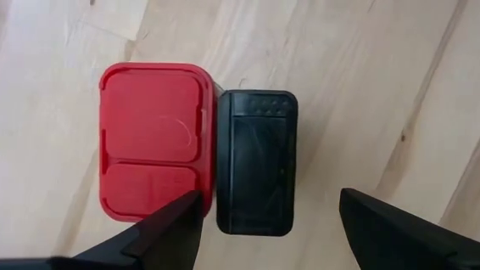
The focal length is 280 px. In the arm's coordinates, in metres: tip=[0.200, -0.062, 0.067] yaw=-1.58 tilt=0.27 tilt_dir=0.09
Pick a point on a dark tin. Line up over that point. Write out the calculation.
Dark tin: pixel (257, 161)
Spot straight below the gripper: (268, 203)
Error right in the picture ~ -0.004 m
Error up in the picture ~ 0.017 m
Picture right, in the arm's axes = (cos(yaw), sin(yaw)) = (cos(-1.58), sin(-1.58)) = (-0.009, -1.000)
Picture up, in the arm's axes = (-sin(yaw), cos(yaw)) = (1.000, -0.009)
Move = error right * picture right + error up * picture up = -0.004 * (-0.009, -1.000) + 0.017 * (1.000, -0.009) = (0.017, 0.004) m
Goal = tip + move = (0.200, -0.062) + (0.017, 0.004) = (0.217, -0.058) m
Length of the move = sqrt(0.017**2 + 0.004**2) = 0.017 m
Lined up to begin with (within 0.02 m)? 0.017 < 0.02, so yes
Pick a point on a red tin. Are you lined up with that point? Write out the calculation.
Red tin: pixel (154, 140)
Spot straight below the gripper: (268, 203)
Error right in the picture ~ -0.044 m
Error up in the picture ~ 0.026 m
Picture right, in the arm's axes = (cos(yaw), sin(yaw)) = (cos(-1.58), sin(-1.58)) = (-0.009, -1.000)
Picture up, in the arm's axes = (-sin(yaw), cos(yaw)) = (1.000, -0.009)
Move = error right * picture right + error up * picture up = -0.044 * (-0.009, -1.000) + 0.026 * (1.000, -0.009) = (0.026, 0.044) m
Goal = tip + move = (0.200, -0.062) + (0.026, 0.044) = (0.226, -0.018) m
Length of the move = sqrt(0.026**2 + 0.044**2) = 0.051 m
Lined up (within 0.02 m)? 0.051 >= 0.02, so no
